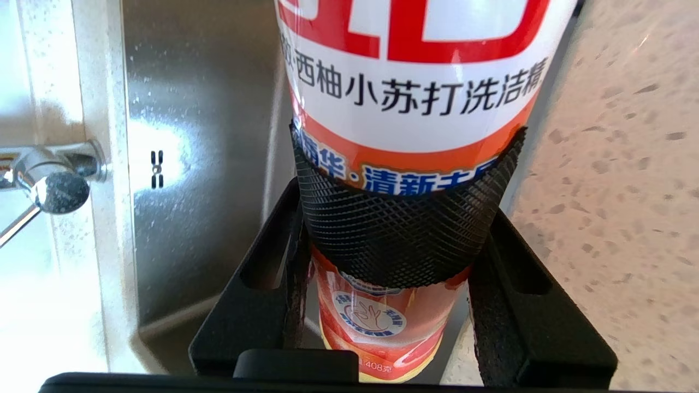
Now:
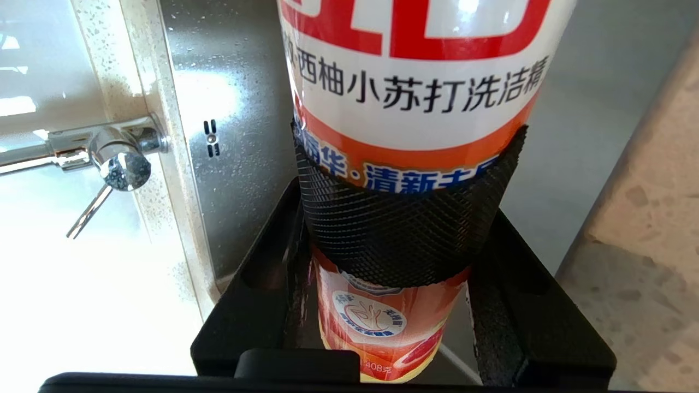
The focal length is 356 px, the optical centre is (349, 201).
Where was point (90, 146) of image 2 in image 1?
[17, 166]
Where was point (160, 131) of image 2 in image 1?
[101, 158]
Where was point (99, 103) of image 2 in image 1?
[30, 126]
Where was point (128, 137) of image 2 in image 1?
[64, 159]
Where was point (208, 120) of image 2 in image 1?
[156, 150]
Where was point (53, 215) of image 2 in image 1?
out of view
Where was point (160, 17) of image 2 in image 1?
[122, 46]
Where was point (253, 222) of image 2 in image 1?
[189, 262]
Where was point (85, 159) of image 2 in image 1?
[9, 180]
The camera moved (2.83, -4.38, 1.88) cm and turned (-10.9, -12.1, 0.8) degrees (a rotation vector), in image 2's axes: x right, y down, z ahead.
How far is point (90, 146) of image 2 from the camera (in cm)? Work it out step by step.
In image 1: (17, 166)
Lens distortion: small
Corrected for the turn = (17, 166) rotated by (10.9, 12.1, -0.8) degrees = (127, 110)
Shift in x = 127 − 90 = 37 px
Pixels from centre = 127 − 349 = -222 px
Depth = (focal length × move right − pixels from centre × move ahead) / shift = (356 × 2.83 − (-222) × 1.88) / 37 = (1007.48 − (-417.36)) / 37 = 1424.84 / 37 = 38.5 cm
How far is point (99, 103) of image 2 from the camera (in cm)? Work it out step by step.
In image 1: (30, 126)
Lens distortion: small
Corrected for the turn = (30, 126) rotated by (10.9, 12.1, -0.8) degrees = (132, 72)
Shift in x = 132 − 99 = 33 px
Pixels from centre = 132 − 349 = -217 px
Depth = (focal length × move right − pixels from centre × move ahead) / shift = (356 × 2.83 − (-217) × 1.88) / 33 = (1007.48 − (-407.96)) / 33 = 1415.44 / 33 = 42.9 cm
